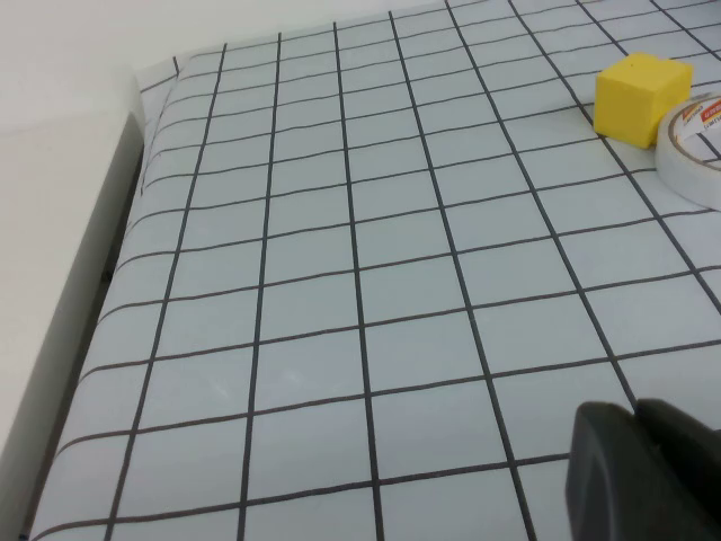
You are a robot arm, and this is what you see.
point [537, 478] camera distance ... 235 mm
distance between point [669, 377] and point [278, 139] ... 279 mm
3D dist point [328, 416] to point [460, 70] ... 302 mm
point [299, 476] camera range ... 249 mm
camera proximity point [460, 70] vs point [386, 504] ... point [386, 504]
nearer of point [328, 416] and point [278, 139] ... point [328, 416]
